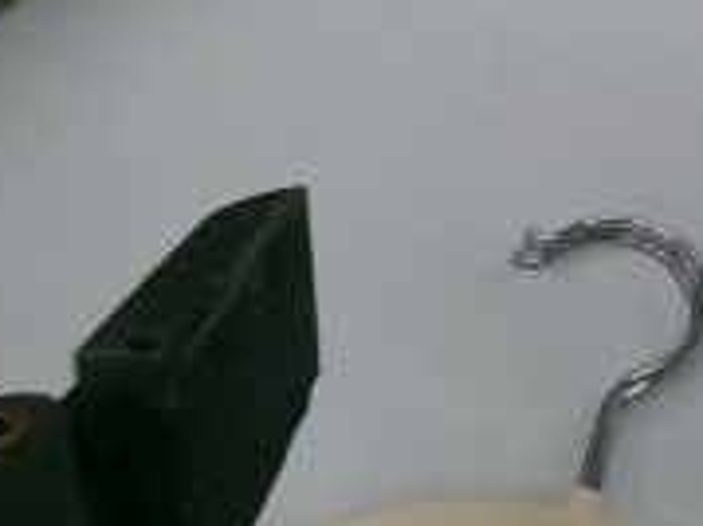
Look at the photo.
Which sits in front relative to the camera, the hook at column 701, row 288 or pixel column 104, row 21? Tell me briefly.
That's the hook at column 701, row 288.
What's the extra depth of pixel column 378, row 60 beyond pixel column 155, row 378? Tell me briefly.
Estimated 215 mm.
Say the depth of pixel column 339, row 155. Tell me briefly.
266 mm.
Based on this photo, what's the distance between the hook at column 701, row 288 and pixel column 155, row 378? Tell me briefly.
Somewhere around 177 mm.
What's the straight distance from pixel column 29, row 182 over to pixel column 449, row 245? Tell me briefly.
~135 mm
